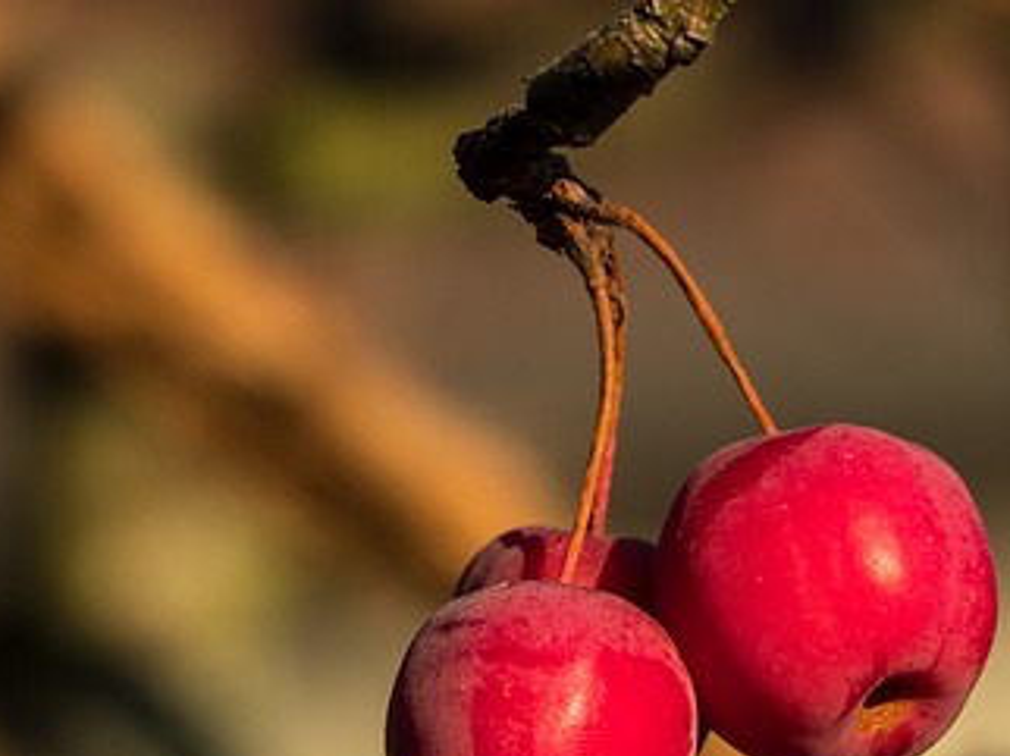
distance camera to the red crabapple @ x=829, y=597 (cm): 29.3
the fruit stem @ x=610, y=384 camera distance (cm): 28.7
